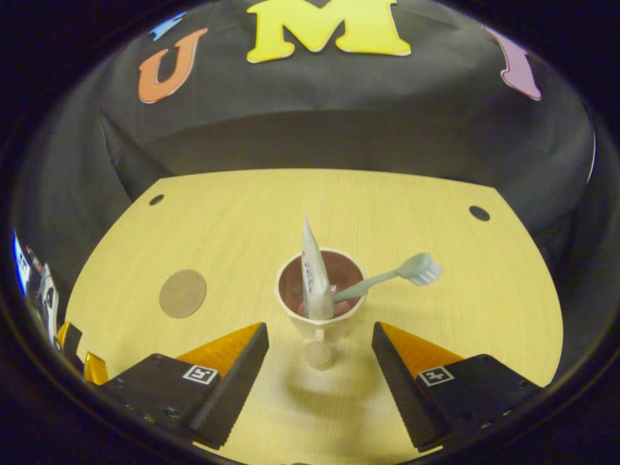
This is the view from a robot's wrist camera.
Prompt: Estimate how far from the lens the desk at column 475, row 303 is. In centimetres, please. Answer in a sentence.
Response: It's 20.6 cm away.

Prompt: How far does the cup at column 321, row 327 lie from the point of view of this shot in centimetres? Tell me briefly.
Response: Around 13.9 cm.

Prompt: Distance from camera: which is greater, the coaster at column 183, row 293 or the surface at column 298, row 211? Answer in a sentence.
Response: The surface at column 298, row 211 is further away.

